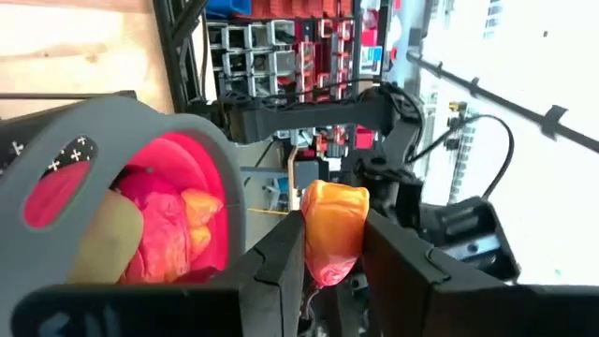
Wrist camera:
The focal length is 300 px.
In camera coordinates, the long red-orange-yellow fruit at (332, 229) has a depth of 0.1m.
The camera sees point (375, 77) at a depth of 2.1m.
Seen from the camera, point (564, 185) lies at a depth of 2.4m.
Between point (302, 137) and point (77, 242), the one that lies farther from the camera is point (302, 137).
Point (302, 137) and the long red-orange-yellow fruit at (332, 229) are 2.1m apart.
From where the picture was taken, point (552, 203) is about 2.5m away.
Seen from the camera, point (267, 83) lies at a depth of 2.1m.
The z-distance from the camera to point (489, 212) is 0.2m.
